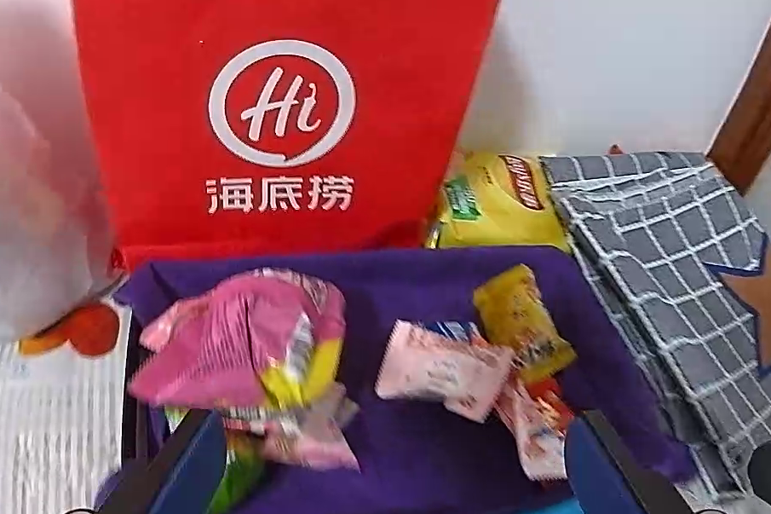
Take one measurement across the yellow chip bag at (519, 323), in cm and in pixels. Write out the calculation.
Real span ≈ 8.0 cm
Opposite edges: (495, 277), (547, 377)
Span in pixels = √((547 - 495)² + (377 - 277)²) = 113 px
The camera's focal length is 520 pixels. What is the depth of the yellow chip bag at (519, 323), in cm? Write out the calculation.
Distance from the camera = focal length · real span / span in pixels = 520 · 8.0 / 113 = 36.8 cm
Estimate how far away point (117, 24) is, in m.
0.212
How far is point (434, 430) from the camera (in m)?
0.325
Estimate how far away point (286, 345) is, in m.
0.241
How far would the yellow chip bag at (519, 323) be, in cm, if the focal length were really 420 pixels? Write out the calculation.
Distance from the camera = focal length · real span / span in pixels = 420 · 8.0 / 113 = 29.7 cm
